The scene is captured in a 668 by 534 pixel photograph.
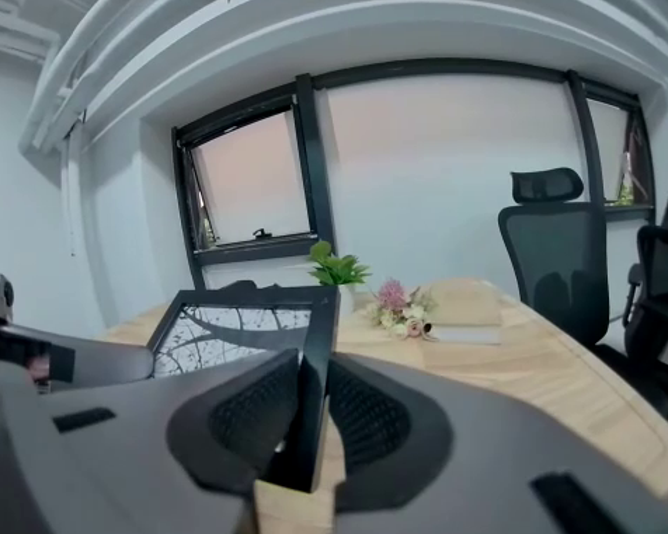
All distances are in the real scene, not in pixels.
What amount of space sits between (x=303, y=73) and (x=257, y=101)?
0.962 ft

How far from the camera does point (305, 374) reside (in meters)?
0.110

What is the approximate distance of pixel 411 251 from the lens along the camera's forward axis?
105.0 centimetres

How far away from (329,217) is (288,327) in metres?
0.903

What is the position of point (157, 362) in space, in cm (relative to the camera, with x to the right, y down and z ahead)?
(-13.0, 7.4, 12.3)

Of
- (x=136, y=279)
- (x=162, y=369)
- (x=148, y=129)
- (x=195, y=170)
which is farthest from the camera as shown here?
(x=195, y=170)

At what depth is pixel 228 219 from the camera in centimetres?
124.7

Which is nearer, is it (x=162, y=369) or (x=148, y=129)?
(x=162, y=369)

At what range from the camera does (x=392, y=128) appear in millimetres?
910

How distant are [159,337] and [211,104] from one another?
1.329 metres

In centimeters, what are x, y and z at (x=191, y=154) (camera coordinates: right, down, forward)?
(-91.7, -71.9, 109.1)

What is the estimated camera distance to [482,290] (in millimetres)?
553

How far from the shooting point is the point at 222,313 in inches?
5.25

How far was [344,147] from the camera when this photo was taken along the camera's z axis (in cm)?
96.9

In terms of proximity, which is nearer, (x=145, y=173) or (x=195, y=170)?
(x=145, y=173)

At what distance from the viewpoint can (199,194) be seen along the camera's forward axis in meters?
1.200

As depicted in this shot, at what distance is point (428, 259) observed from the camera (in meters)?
1.047

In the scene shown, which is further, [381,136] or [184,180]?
[184,180]

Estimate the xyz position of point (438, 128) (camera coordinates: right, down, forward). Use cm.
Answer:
(52.9, -67.6, 87.4)

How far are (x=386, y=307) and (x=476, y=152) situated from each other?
0.978 meters

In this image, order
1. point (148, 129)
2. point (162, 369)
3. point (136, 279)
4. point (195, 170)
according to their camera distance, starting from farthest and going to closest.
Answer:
1. point (195, 170)
2. point (136, 279)
3. point (148, 129)
4. point (162, 369)

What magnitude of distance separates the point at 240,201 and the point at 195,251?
0.433m

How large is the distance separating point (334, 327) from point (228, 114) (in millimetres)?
1355
